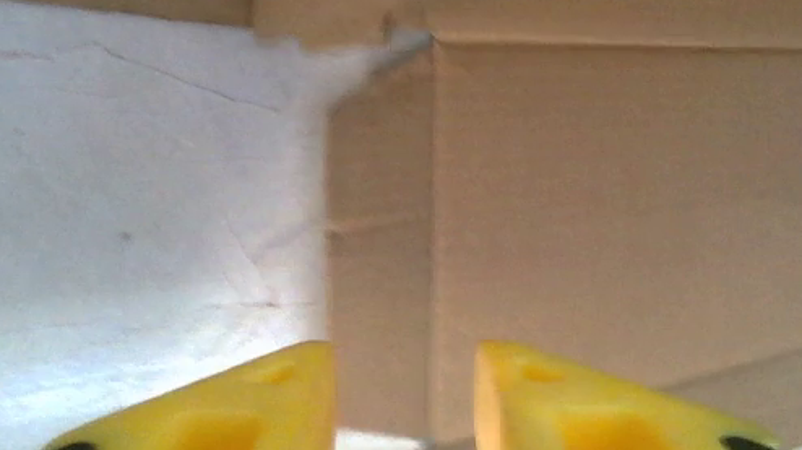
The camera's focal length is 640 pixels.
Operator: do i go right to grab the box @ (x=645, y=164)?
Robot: Yes
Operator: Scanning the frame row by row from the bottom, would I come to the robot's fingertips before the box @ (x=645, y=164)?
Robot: Yes
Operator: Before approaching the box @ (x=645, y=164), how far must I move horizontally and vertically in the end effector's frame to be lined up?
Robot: 4.2 inches right, 2.5 inches down
